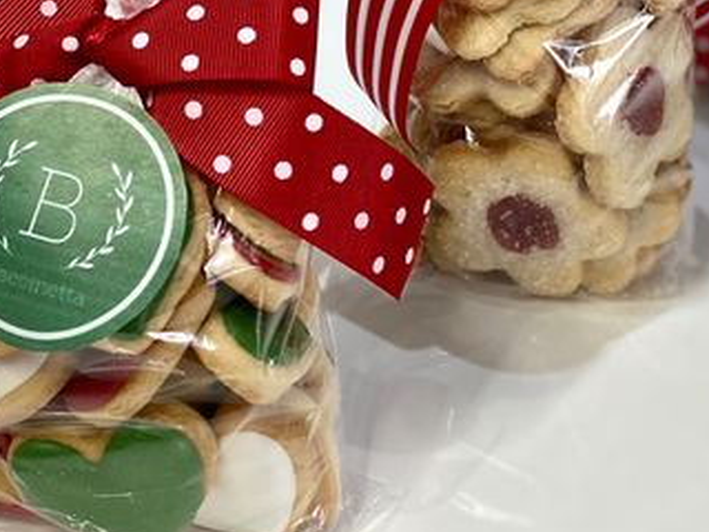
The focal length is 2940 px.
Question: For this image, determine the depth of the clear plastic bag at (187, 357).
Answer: The clear plastic bag at (187, 357) sits about 0.58 metres away.

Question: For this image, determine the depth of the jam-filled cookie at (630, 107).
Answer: The jam-filled cookie at (630, 107) sits about 0.65 metres away.

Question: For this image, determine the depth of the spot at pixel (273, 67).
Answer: The spot at pixel (273, 67) sits about 0.60 metres away.

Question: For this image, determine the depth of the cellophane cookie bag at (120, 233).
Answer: The cellophane cookie bag at (120, 233) sits about 0.58 metres away.

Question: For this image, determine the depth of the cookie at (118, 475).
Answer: The cookie at (118, 475) sits about 0.59 metres away.

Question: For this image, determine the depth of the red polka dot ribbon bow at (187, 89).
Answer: The red polka dot ribbon bow at (187, 89) sits about 0.60 metres away.

